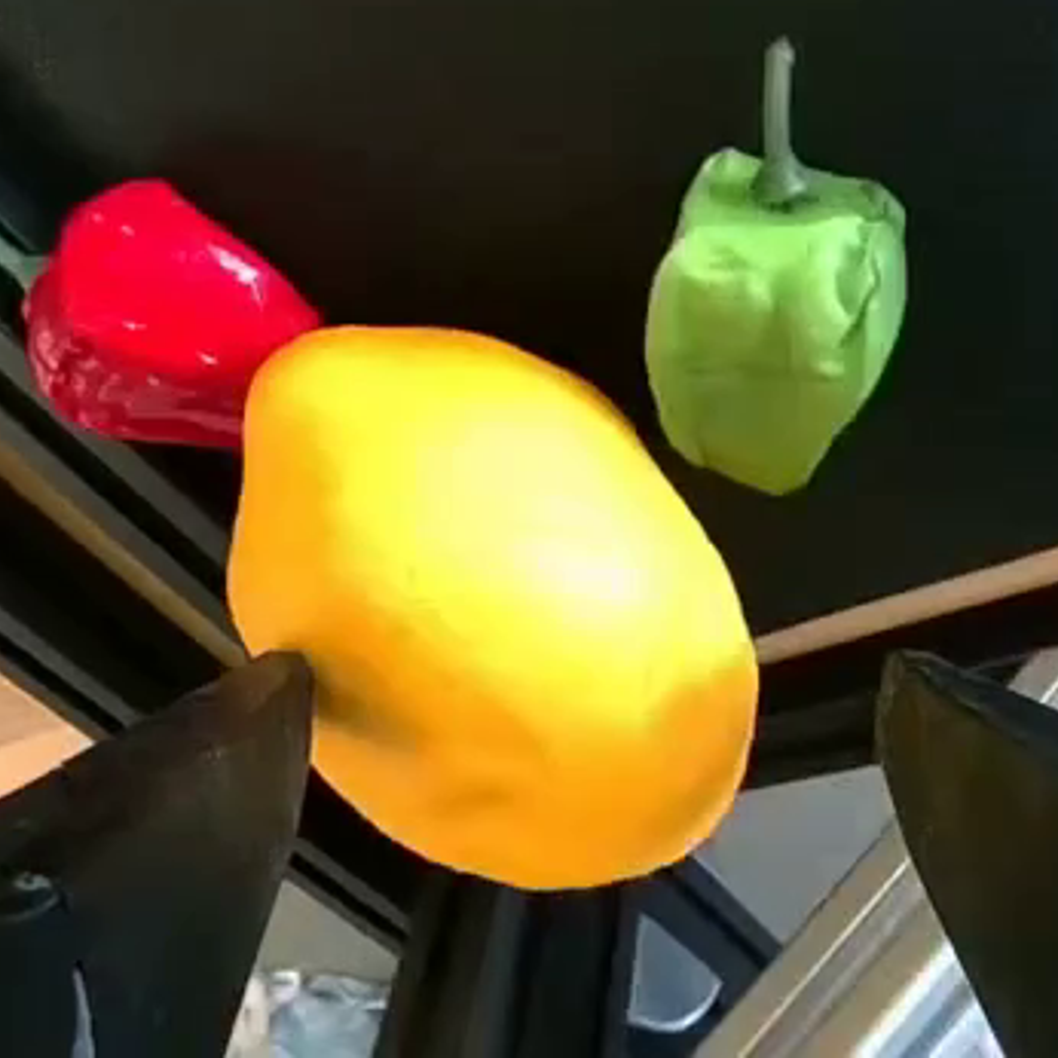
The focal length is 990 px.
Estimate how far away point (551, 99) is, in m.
0.115
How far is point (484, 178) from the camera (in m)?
0.124
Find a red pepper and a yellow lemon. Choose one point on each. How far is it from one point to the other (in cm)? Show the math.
Red pepper: at (145, 322), depth ≈ 12.5 cm
Yellow lemon: at (496, 603), depth ≈ 10.4 cm
Difference across the image ≈ 5.6 cm
Depth difference = 12.5 − 10.4 = 2.1 cm
Distance = √(difference across the image² + depth difference²) = √(5.6² + 2.1²) = 6.0 cm
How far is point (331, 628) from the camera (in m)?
0.109
